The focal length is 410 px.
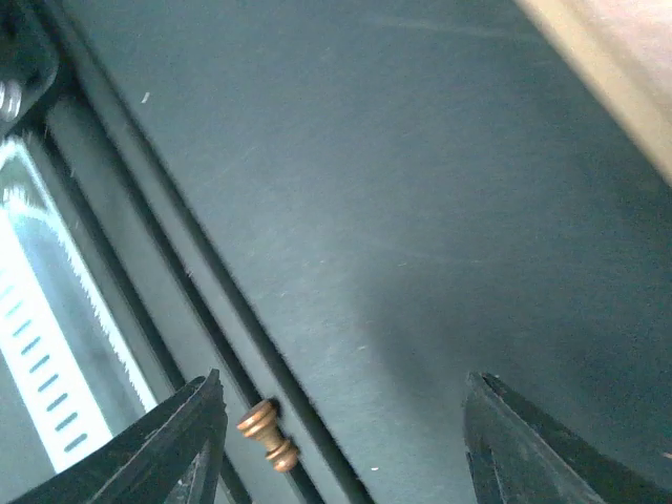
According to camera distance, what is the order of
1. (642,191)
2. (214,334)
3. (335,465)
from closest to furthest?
(642,191) → (335,465) → (214,334)

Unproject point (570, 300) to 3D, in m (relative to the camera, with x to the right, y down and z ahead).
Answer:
(0.081, 0.016, 0.139)

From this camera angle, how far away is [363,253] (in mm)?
162

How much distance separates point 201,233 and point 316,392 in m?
0.087

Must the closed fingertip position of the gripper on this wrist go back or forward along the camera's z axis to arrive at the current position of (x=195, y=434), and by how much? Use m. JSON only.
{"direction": "back", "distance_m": 0.019}

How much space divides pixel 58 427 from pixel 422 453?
0.178 meters

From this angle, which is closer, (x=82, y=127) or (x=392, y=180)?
(x=392, y=180)

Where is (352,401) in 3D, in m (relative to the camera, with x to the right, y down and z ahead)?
(0.008, 0.058, 0.160)

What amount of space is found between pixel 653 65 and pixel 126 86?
21.5 cm

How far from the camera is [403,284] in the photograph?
15.7 cm

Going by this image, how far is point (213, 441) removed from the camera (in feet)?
0.284

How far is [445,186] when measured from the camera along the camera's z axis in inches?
6.05

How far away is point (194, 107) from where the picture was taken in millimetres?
190

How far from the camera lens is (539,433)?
6.3 cm

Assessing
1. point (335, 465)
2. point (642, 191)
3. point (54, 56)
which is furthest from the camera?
point (54, 56)

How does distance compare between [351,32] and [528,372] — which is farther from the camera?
[351,32]

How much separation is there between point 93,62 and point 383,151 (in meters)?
0.164

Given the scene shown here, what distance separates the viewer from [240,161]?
18.1 cm

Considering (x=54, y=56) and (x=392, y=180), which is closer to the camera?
(x=392, y=180)

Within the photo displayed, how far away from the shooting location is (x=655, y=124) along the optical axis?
0.411 feet

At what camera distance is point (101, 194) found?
20.4cm

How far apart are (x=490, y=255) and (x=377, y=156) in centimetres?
5.7

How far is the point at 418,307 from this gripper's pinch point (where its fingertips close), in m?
0.067

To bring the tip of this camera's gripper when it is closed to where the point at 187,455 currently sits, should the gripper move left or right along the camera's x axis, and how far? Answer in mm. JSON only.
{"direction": "left", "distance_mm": 29}

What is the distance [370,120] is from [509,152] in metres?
0.054

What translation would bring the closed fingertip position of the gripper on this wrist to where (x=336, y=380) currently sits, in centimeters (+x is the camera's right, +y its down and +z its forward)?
(-0.1, 1.7, 6.7)

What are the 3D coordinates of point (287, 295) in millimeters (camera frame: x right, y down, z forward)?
(-19, 18, 171)
